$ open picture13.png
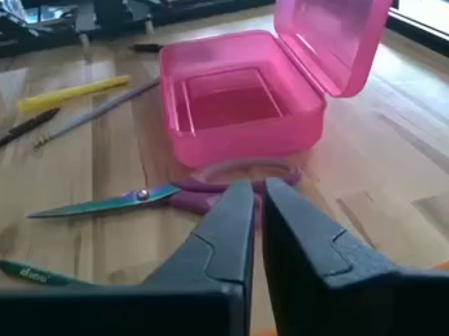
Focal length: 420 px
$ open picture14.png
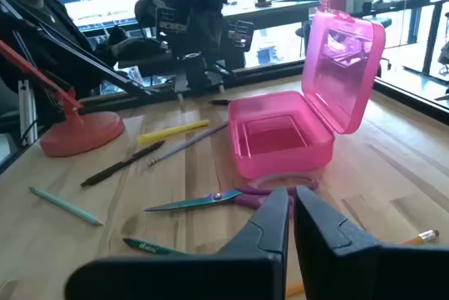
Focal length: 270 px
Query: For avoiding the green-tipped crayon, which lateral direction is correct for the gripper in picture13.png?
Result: right
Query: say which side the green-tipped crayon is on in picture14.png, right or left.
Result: left
